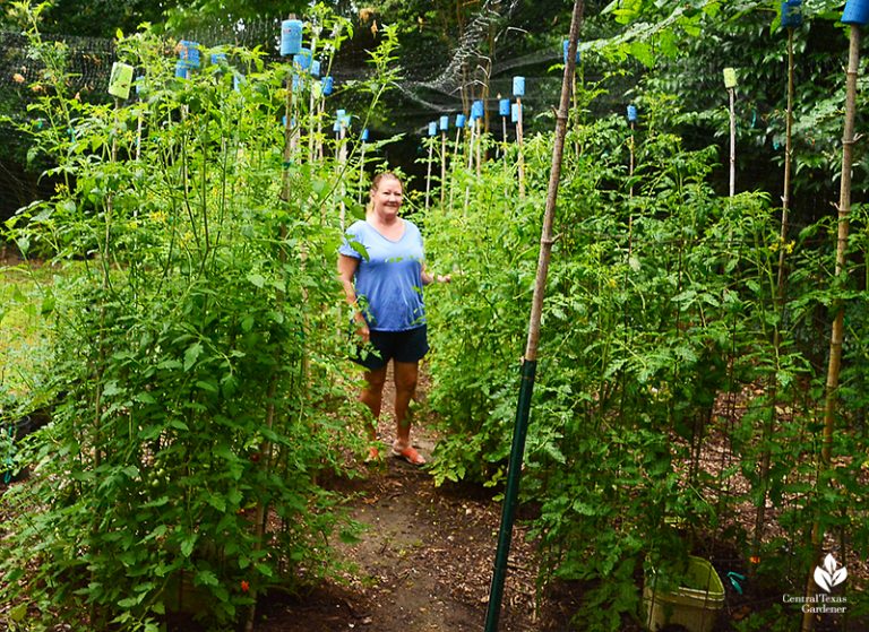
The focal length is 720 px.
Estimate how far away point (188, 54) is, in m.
2.051
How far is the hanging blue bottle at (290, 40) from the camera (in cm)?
198.3
